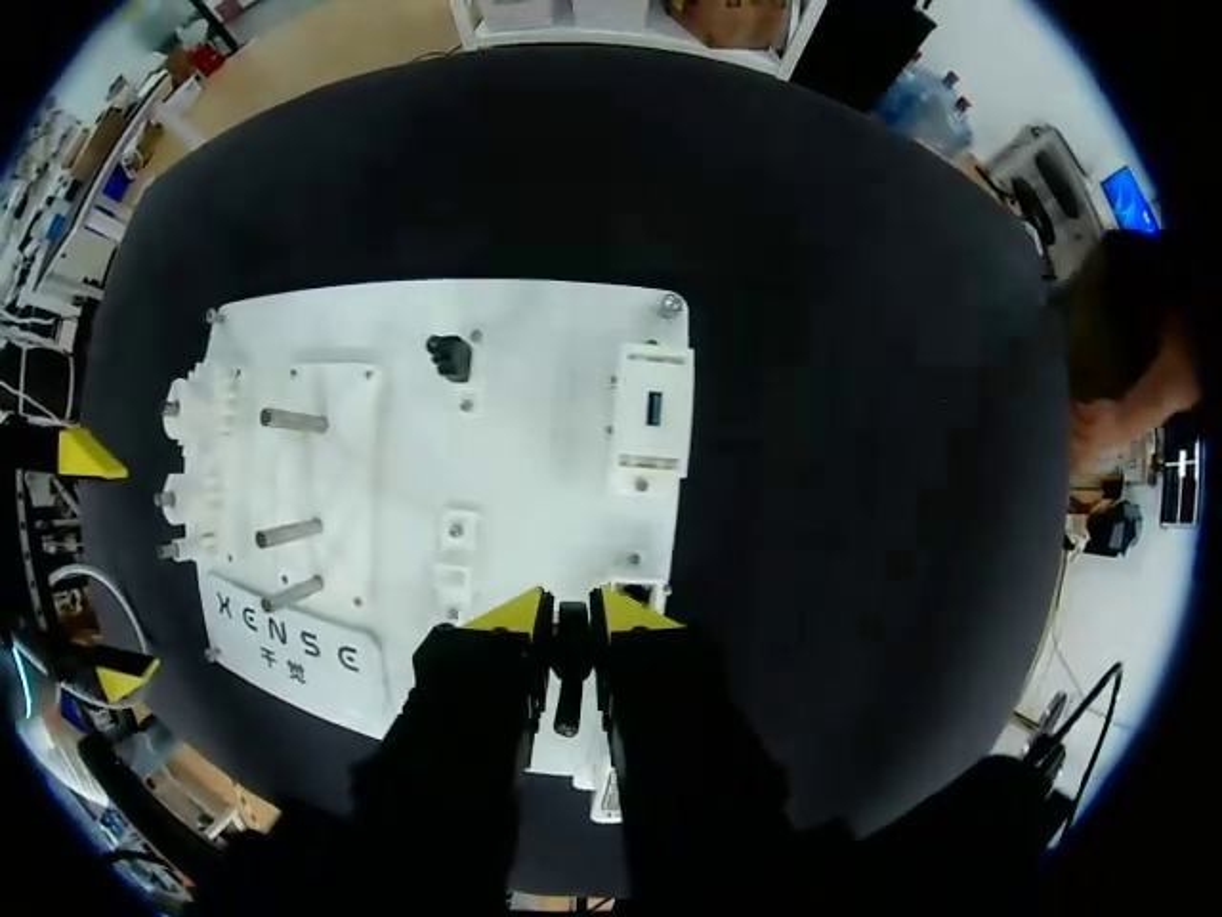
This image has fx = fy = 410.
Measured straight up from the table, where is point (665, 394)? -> 1 in.
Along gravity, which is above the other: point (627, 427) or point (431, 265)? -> Point (627, 427).
